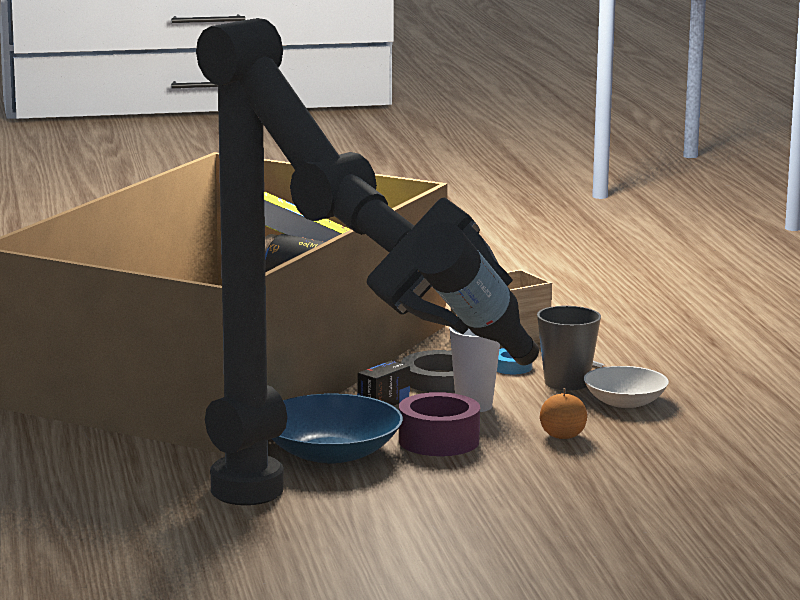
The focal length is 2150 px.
Camera distance of the bottle at pixel 472,289? 7.2 feet from the camera.
At what distance from the camera does the cup at pixel 474,366 appear? 9.3 feet or so.
The spot at pixel 528,385 — depth? It's 9.8 feet away.
How far are the cup at pixel 474,366 and the spot at pixel 328,118 from each other? Close to 5.9 feet.
Find the distance between the spot at pixel 117,196 and the camera. Looks like 10.1 feet.
What distance separates the bottle at pixel 472,289 from the bowl at pixel 337,427? About 2.1 feet.
